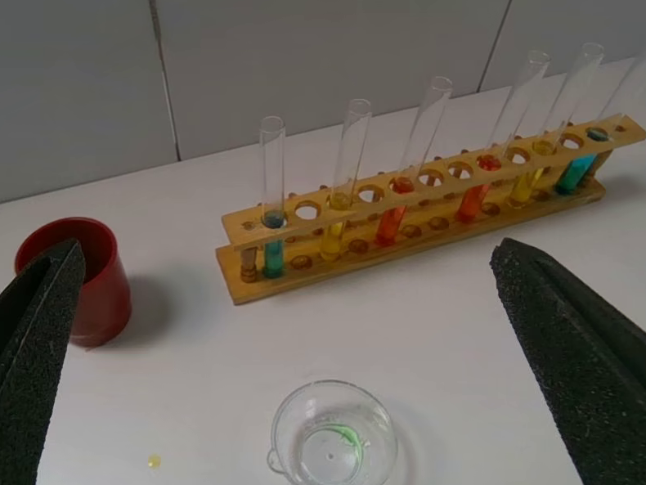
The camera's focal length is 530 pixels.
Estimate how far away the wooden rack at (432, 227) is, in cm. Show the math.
True size ≈ 41.8 cm
Edge pixels: (219, 262), (645, 138)
Apparent size = sqrt((645 - 219)^2 + (262 - 138)^2) = 444 px
Distance = focal length * true size / apparent size = 530 * 41.8 / 444 = 49.9 cm
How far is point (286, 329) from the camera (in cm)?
47.1
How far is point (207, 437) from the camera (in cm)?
41.3
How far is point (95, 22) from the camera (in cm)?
47.4
